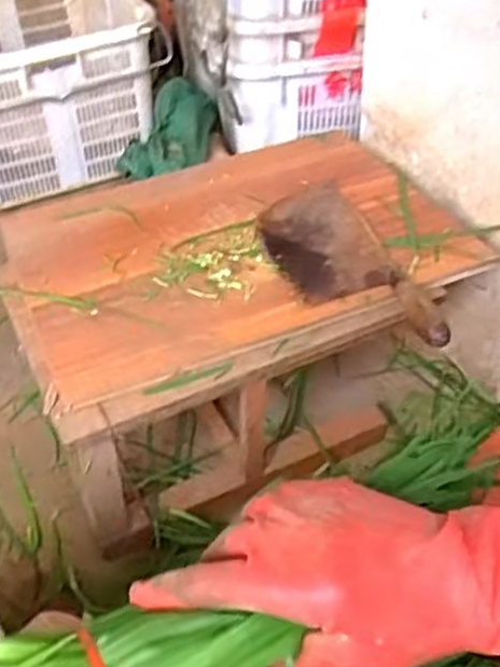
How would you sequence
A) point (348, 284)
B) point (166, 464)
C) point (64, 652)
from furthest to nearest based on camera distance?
point (166, 464) → point (348, 284) → point (64, 652)

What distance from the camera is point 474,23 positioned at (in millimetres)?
859

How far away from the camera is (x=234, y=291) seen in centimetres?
88.4

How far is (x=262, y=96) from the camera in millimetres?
1218

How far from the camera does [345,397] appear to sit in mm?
1130

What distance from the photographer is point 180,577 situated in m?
0.363

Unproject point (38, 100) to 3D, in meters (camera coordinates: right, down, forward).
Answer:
(-0.402, -0.441, 1.370)

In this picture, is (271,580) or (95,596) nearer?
(271,580)

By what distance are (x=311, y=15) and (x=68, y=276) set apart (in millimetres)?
589

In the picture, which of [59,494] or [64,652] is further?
[59,494]

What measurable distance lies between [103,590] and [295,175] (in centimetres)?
59.7

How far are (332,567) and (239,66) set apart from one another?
1.042 meters

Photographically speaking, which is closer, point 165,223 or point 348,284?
point 348,284

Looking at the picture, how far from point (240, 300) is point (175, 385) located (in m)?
0.140

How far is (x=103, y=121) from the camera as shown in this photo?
4.779 ft

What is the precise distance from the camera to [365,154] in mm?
1093

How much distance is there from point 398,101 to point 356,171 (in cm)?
11.9

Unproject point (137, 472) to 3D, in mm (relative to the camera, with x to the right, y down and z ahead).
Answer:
(-157, 190, 1055)

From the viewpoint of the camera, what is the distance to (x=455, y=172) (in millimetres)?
1007

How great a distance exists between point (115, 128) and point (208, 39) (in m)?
0.355

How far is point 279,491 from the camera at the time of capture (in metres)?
0.394

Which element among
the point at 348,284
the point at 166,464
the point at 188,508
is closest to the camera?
the point at 348,284

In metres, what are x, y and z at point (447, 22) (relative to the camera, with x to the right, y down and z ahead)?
(0.243, -0.382, 0.913)
